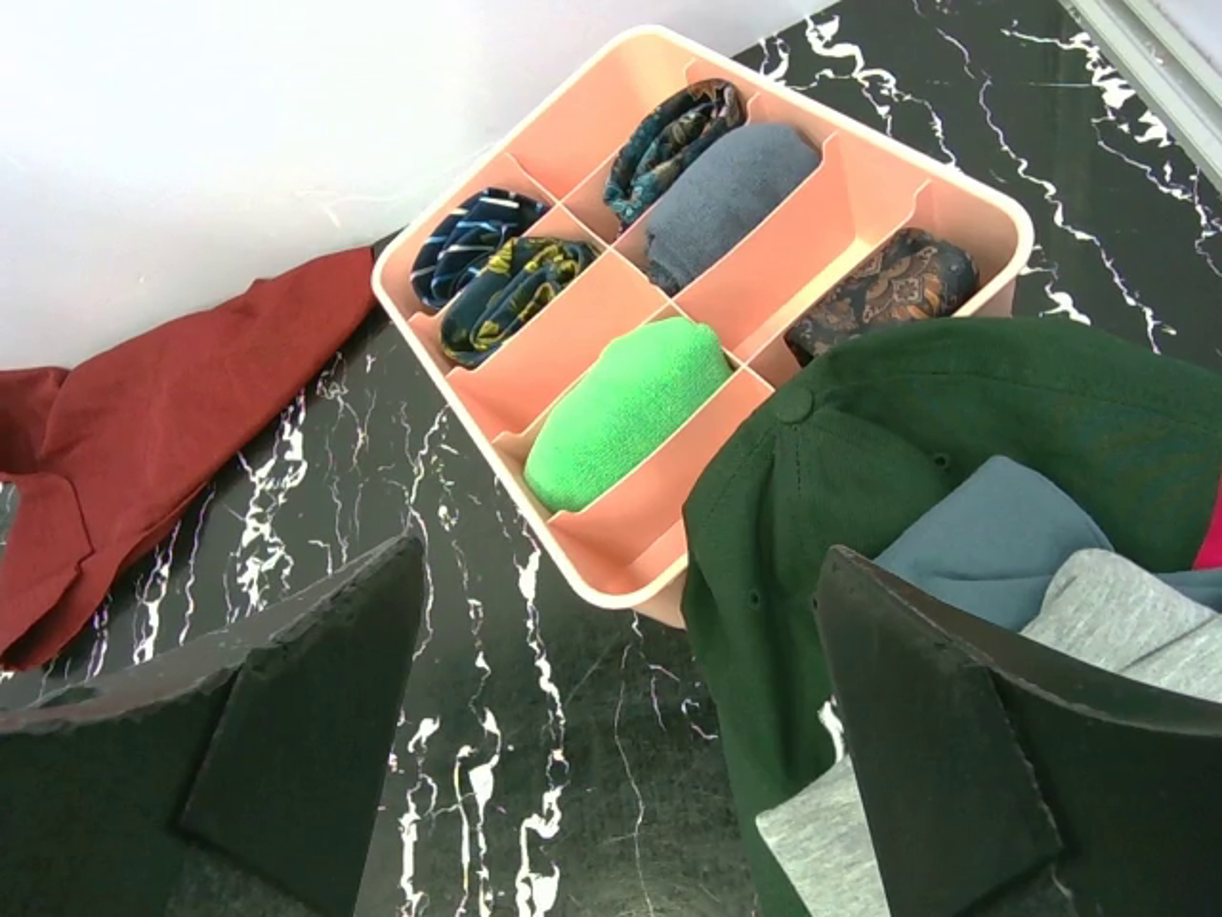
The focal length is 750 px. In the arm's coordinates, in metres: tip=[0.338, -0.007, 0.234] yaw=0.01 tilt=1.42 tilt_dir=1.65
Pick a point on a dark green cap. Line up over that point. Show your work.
Dark green cap: at (881, 428)
Spot straight below the gripper: (790, 710)
Offset right in the image ≈ 0.051 m
Offset up in the image ≈ 0.085 m
Image right, in the arm's axes = (cos(yaw), sin(yaw)) = (cos(0.01), sin(0.01)) = (1.000, 0.010)
Image up, in the arm's axes = (-sin(yaw), cos(yaw)) = (-0.010, 1.000)
Move = offset right × image right + offset up × image up = 0.051 × (1.000, 0.010) + 0.085 × (-0.010, 1.000) = (0.050, 0.086) m
Target = tip + move = (0.338, -0.007) + (0.050, 0.086) = (0.388, 0.079) m
Distance to move = √(0.050² + 0.086²) = 0.099 m
Already lined up (within 0.02 m)? 0.099 ≥ 0.02, so no
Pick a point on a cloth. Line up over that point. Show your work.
Cloth: at (757, 163)
Spot straight below the gripper: (790, 710)
Offset right in the image ≈ 0.021 m, ignoring height (the point only appears left of the landing spot because of the viewpoint)
Offset up in the image ≈ 0.259 m
Image right, in the arm's axes = (cos(yaw), sin(yaw)) = (cos(0.01), sin(0.01)) = (1.000, 0.010)
Image up, in the arm's axes = (-sin(yaw), cos(yaw)) = (-0.010, 1.000)
Move = offset right × image right + offset up × image up = 0.021 × (1.000, 0.010) + 0.259 × (-0.010, 1.000) = (0.018, 0.259) m
Target = tip + move = (0.338, -0.007) + (0.018, 0.259) = (0.356, 0.252) m
Distance to move = √(0.018² + 0.259²) = 0.260 m
Already lined up (within 0.02 m)? 0.260 ≥ 0.02, so no
